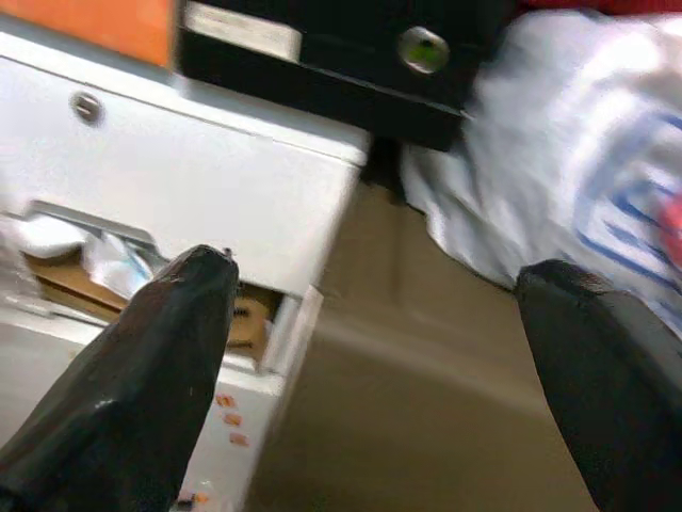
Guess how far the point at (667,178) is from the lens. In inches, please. Maybe 10.5 in.
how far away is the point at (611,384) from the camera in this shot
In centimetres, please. I'd say 6.7 cm.
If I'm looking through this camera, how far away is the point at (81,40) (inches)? Looks like 12.1 in.
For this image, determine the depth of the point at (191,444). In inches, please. That's 3.0 in.
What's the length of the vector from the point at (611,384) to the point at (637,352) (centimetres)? roughly 0.8 cm
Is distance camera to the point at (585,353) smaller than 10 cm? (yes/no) yes
